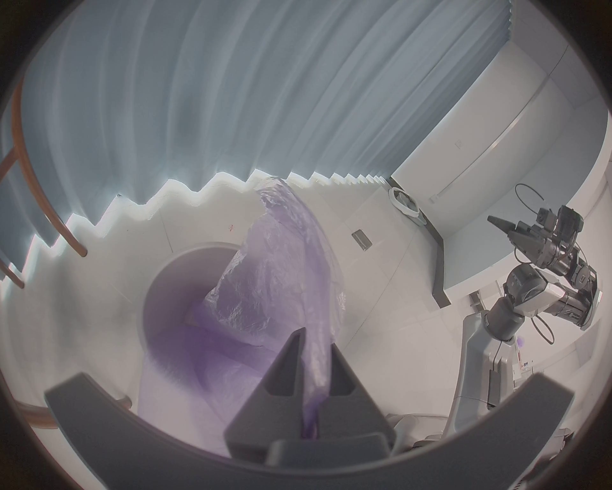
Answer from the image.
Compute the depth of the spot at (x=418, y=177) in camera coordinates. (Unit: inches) Around 63.0 in.
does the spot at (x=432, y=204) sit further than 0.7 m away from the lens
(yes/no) Yes.
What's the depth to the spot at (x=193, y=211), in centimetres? It's roughly 51.1 cm from the lens.
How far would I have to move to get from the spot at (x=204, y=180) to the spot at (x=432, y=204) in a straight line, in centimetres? roughly 214.2 cm
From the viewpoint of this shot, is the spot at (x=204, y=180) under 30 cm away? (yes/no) No.
